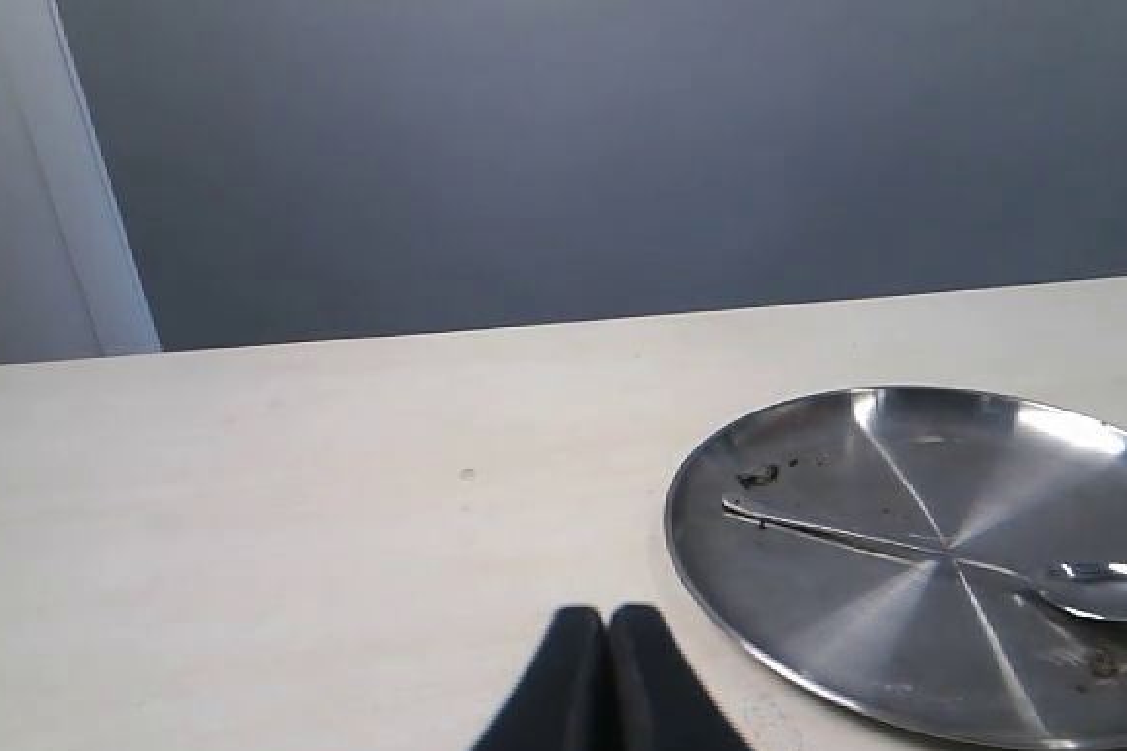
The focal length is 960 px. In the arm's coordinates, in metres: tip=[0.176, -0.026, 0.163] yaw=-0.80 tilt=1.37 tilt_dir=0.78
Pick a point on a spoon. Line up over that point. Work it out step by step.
Spoon: at (948, 555)
Going straight down, the gripper lands: below the image
Offset right in the image ~ 0.155 m
Offset up in the image ~ 0.256 m
Image right, in the arm's axes = (cos(yaw), sin(yaw)) = (cos(-0.80), sin(-0.80)) = (0.697, -0.717)
Image up, in the arm's axes = (-sin(yaw), cos(yaw)) = (0.717, 0.697)
Move = offset right * image right + offset up * image up = 0.155 * (0.697, -0.717) + 0.256 * (0.717, 0.697) = (0.292, 0.067) m
New position = tip + move = (0.176, -0.026) + (0.292, 0.067) = (0.468, 0.041) m
Length of the move = sqrt(0.292**2 + 0.067**2) = 0.300 m
Lined up to begin with (within 0.02 m)? 0.300 >= 0.02, so no
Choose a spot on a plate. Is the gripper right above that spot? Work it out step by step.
Plate: at (890, 644)
Going straight down, the gripper lands: below the image
Offset right in the image ~ 0.115 m
Offset up in the image ~ 0.200 m
Image right, in the arm's axes = (cos(yaw), sin(yaw)) = (cos(-0.80), sin(-0.80)) = (0.697, -0.717)
Image up, in the arm's axes = (-sin(yaw), cos(yaw)) = (0.717, 0.697)
Move = offset right * image right + offset up * image up = 0.115 * (0.697, -0.717) + 0.200 * (0.717, 0.697) = (0.224, 0.057) m
New position = tip + move = (0.176, -0.026) + (0.224, 0.057) = (0.400, 0.031) m
Length of the move = sqrt(0.224**2 + 0.057**2) = 0.231 m
Lined up (within 0.02 m)? 0.231 >= 0.02, so no
